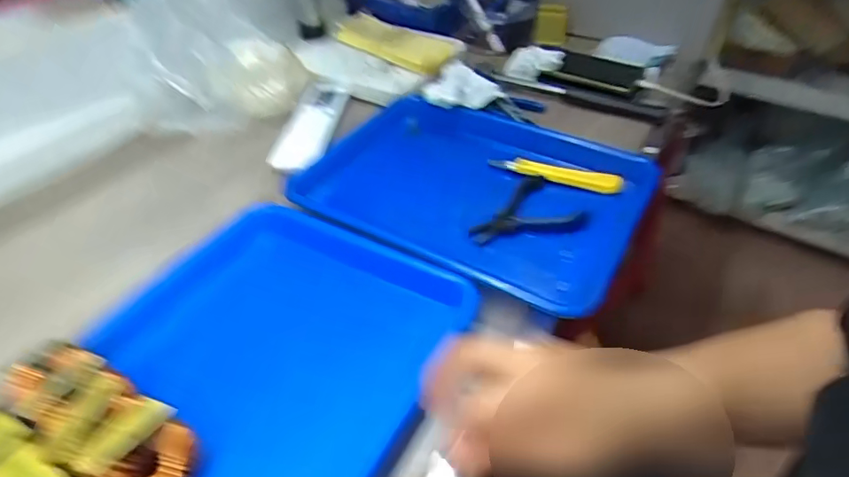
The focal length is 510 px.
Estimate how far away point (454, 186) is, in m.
0.52
